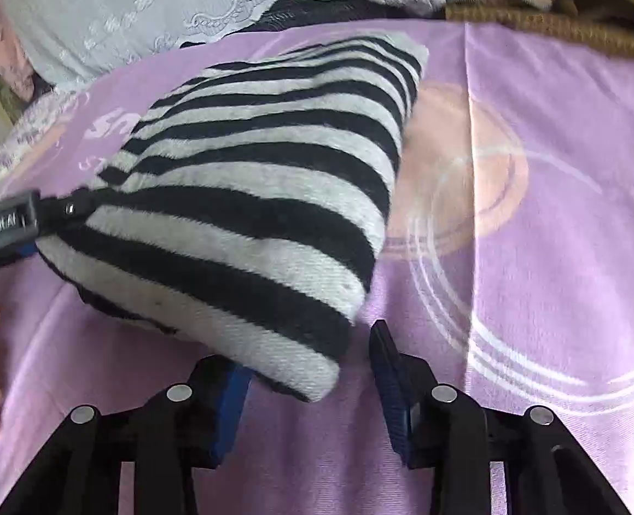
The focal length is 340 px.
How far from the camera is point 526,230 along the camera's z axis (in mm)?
142

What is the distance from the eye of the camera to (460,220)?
0.508 feet

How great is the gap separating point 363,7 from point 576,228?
19.26 inches

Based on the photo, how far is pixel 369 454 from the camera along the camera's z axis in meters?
0.11

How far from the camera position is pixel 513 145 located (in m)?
0.18

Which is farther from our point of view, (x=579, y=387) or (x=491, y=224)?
(x=491, y=224)

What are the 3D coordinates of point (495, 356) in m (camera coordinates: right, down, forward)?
(0.069, 0.039, 0.115)

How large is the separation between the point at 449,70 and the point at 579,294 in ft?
0.73

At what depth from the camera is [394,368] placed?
95mm

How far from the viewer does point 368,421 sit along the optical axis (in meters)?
0.11

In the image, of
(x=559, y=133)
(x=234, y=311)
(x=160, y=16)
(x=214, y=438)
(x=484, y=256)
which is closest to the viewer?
(x=214, y=438)

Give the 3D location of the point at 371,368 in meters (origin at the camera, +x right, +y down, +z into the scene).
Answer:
(0.019, 0.039, 0.114)

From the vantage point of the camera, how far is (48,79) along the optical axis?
1.956ft

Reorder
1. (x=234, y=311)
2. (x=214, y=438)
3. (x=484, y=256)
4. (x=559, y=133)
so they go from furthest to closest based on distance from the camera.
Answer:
(x=559, y=133) > (x=484, y=256) > (x=234, y=311) > (x=214, y=438)

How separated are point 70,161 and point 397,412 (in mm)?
500

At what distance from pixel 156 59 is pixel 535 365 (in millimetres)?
680

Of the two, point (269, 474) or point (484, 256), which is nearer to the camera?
point (269, 474)

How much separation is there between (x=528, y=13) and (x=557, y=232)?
1.398ft

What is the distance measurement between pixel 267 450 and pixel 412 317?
7.9 centimetres

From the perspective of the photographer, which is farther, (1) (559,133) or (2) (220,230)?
(1) (559,133)

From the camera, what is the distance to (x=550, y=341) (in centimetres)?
11.2

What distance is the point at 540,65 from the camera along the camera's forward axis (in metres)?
0.23

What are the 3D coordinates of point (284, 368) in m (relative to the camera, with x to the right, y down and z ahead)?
(-0.009, 0.031, 0.092)
